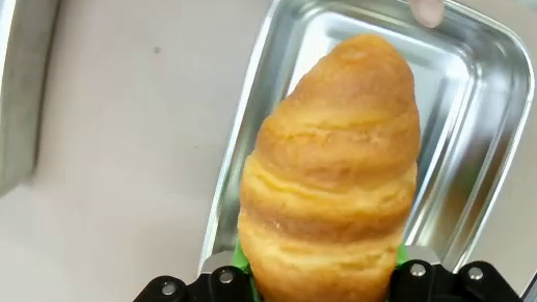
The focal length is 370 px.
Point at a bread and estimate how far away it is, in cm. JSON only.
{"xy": [329, 180], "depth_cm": 10.0}
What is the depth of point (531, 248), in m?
0.230
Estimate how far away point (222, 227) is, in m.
0.178
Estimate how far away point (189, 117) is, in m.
0.214
